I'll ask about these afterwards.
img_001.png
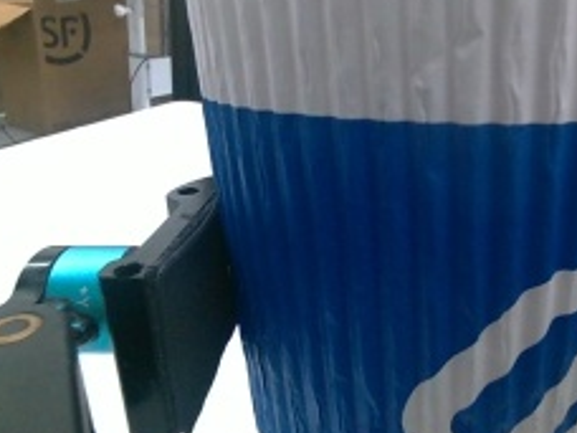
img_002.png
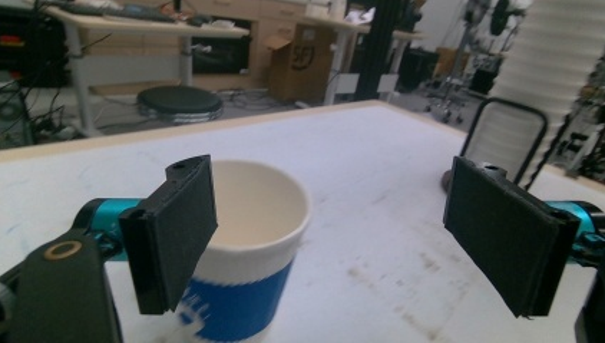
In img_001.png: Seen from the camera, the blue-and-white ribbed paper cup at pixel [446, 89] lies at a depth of 5.3 cm.
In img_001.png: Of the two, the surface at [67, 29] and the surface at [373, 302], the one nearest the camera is the surface at [373, 302].
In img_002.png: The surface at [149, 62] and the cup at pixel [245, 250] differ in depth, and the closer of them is the cup at pixel [245, 250].
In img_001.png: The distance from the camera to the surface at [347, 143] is 6.0 cm.
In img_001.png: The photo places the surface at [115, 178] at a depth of 45.9 cm.
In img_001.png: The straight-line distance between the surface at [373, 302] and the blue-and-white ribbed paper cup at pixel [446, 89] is 2.7 cm.
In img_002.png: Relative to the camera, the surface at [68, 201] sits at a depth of 27.1 cm.
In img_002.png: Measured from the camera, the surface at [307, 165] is 40.4 cm away.
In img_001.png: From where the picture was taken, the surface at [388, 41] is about 5.3 cm away.
